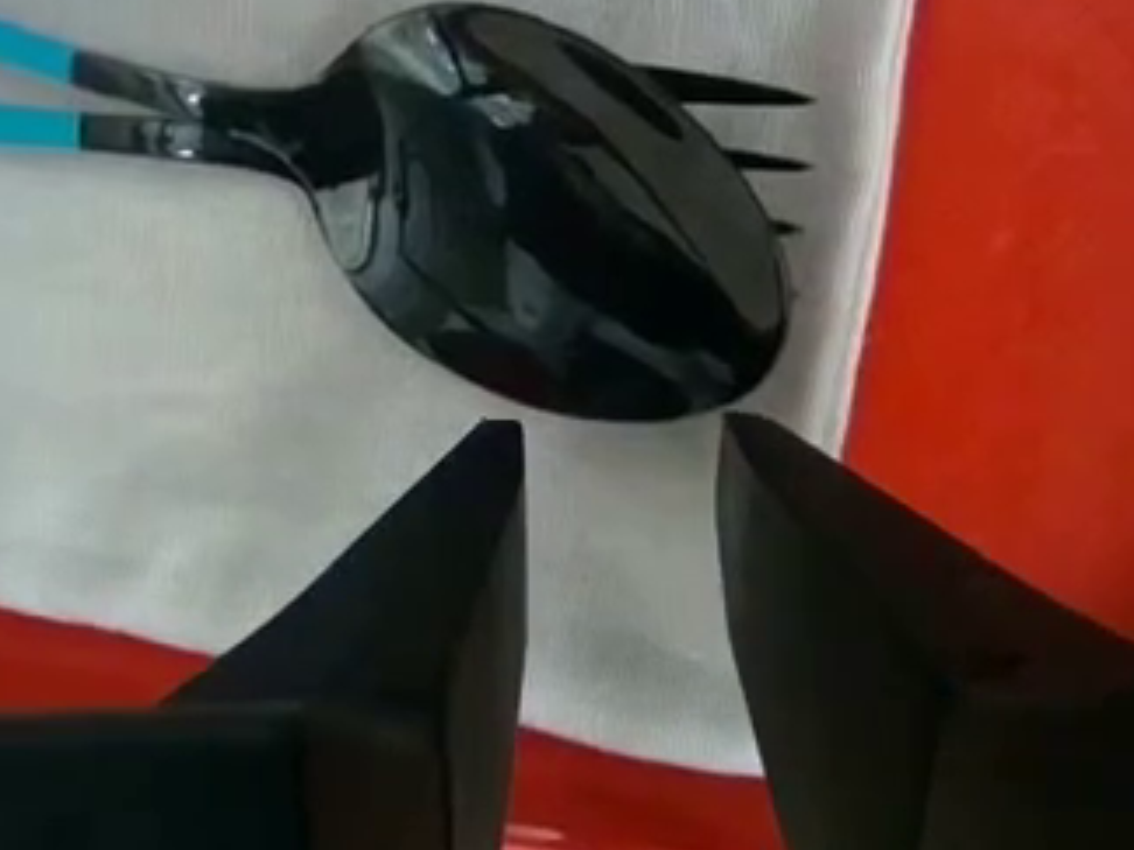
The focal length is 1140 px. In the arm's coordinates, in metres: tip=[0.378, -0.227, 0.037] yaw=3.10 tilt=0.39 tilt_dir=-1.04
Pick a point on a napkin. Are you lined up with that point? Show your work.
Napkin: at (71, 376)
Where the gripper would land: (635, 428)
Error right in the image ≈ -0.076 m
Error up in the image ≈ 0.002 m
Image right, in the arm's axes = (cos(yaw), sin(yaw)) = (cos(3.10), sin(3.10)) = (-0.999, 0.042)
Image up, in the arm's axes = (-sin(yaw), cos(yaw)) = (-0.042, -0.999)
Move = error right × image right + error up × image up = -0.076 × (-0.999, 0.042) + 0.002 × (-0.042, -0.999) = (0.076, -0.005) m
Goal = tip + move = (0.378, -0.227) + (0.076, -0.005) = (0.454, -0.232) m
Distance to move = √(0.076² + (-0.005)²) = 0.076 m
Lined up (within 0.02 m)? 0.076 ≥ 0.02, so no
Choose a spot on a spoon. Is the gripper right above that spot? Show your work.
Spoon: at (558, 246)
Where the gripper would land: (635, 428)
Error right in the image ≈ -0.008 m
Error up in the image ≈ 0.020 m
Image right, in the arm's axes = (cos(yaw), sin(yaw)) = (cos(3.10), sin(3.10)) = (-0.999, 0.042)
Image up, in the arm's axes = (-sin(yaw), cos(yaw)) = (-0.042, -0.999)
Move = error right × image right + error up × image up = -0.008 × (-0.999, 0.042) + 0.020 × (-0.042, -0.999) = (0.007, -0.020) m
Goal = tip + move = (0.378, -0.227) + (0.007, -0.020) = (0.385, -0.247) m
Distance to move = √(0.007² + (-0.020)²) = 0.021 m
Lined up (within 0.02 m)? 0.021 ≥ 0.02, so no
